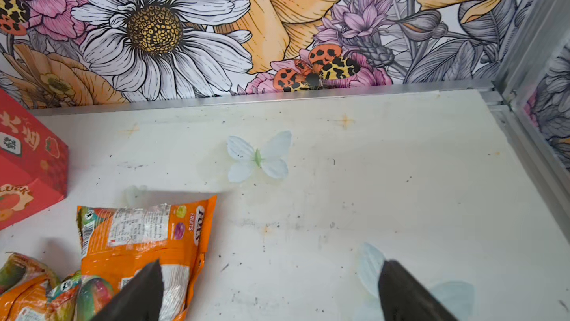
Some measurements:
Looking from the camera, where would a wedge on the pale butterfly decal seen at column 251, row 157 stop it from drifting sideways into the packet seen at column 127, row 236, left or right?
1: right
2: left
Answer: 2
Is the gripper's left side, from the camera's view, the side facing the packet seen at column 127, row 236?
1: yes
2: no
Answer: 1
